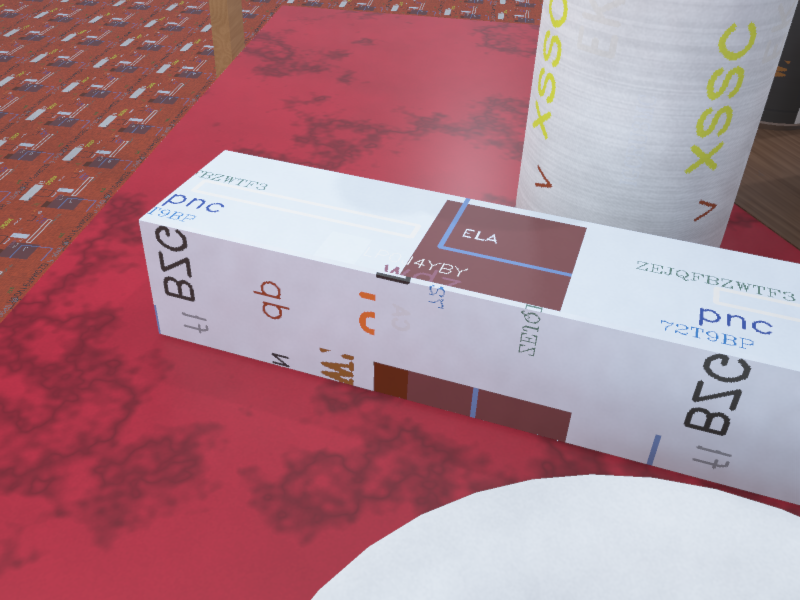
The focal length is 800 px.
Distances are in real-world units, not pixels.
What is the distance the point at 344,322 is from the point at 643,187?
9.1 cm

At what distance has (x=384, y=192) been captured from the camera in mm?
221

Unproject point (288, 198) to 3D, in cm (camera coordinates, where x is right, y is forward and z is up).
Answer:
(-3.0, 21.7, 2.7)

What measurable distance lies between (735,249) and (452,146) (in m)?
0.120

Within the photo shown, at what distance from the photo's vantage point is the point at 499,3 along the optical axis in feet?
11.289

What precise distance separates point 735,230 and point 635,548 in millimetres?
164

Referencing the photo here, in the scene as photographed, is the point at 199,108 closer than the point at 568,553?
No

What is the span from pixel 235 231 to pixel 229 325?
2.9 cm

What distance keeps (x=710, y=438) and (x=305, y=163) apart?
19.3cm

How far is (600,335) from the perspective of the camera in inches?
7.03

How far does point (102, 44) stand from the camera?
112.39 inches

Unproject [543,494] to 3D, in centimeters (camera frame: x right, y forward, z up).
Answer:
(3.0, 16.8, -4.1)

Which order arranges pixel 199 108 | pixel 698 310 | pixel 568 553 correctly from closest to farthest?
pixel 568 553, pixel 698 310, pixel 199 108

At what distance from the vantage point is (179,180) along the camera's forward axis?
304 millimetres

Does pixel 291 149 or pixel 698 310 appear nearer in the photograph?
pixel 698 310

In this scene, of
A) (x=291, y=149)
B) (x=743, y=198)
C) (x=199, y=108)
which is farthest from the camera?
(x=199, y=108)

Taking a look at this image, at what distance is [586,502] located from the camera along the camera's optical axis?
0.167m

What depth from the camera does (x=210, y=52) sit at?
2.828 meters

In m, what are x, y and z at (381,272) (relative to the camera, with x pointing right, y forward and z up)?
(-0.004, 0.190, 0.006)

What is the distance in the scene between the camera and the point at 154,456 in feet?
0.630

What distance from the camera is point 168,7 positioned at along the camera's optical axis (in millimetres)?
3231

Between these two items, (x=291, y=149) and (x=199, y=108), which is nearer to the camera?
(x=291, y=149)

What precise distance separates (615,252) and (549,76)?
58 mm
